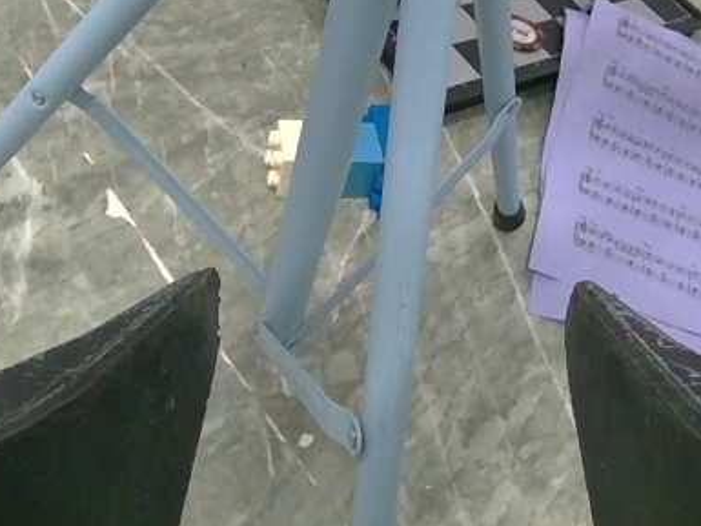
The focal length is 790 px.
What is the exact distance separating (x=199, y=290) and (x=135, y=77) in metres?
0.388

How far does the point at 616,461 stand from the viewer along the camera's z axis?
10.9 cm

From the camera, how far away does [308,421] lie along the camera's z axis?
1.252 ft

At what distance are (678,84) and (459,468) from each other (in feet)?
1.207

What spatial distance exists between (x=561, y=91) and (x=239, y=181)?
0.245 meters

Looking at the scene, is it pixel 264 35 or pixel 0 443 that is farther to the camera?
pixel 264 35

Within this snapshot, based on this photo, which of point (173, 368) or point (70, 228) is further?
point (70, 228)

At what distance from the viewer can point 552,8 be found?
0.602 m

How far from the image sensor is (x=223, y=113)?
0.488m

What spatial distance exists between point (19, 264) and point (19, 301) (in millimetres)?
21

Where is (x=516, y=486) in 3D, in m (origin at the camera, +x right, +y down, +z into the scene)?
(0.081, 0.108, 0.383)

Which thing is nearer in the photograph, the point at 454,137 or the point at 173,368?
the point at 173,368

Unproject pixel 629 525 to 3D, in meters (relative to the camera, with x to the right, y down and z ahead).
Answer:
(0.037, 0.035, 0.104)

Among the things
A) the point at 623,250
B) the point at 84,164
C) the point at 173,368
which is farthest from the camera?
the point at 623,250

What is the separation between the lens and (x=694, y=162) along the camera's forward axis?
55.3 cm

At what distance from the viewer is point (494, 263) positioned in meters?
0.462

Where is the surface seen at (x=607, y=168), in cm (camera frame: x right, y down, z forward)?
(17.9, -6.6, 52.9)

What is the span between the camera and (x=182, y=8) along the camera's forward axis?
1.768 ft

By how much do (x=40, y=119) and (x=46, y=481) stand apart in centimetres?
23.7

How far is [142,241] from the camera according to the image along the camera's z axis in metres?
0.423

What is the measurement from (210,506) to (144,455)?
0.820 feet

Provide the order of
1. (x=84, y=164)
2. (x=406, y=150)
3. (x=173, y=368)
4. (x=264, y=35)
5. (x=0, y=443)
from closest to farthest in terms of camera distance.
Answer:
(x=0, y=443), (x=173, y=368), (x=406, y=150), (x=84, y=164), (x=264, y=35)

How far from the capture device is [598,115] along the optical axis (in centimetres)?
54.9
